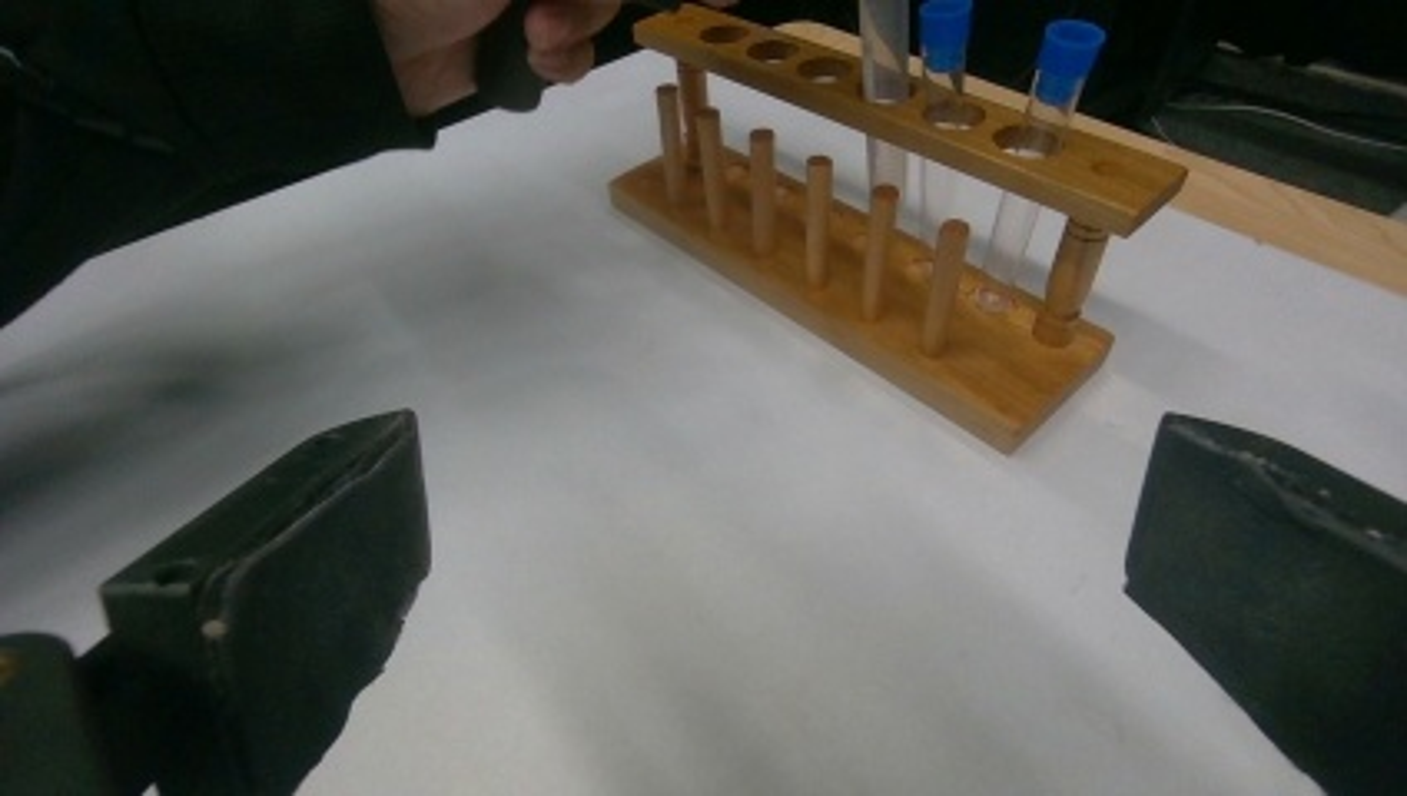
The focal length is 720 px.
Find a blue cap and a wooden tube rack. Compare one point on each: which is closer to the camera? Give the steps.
Blue cap: at (1073, 41), depth ≈ 21.0 cm
Wooden tube rack: at (993, 366), depth ≈ 26.8 cm
Depths: 21.0 < 26.8
Answer: blue cap
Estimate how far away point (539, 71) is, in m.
0.244
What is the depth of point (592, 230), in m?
0.373
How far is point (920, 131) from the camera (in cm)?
25.2
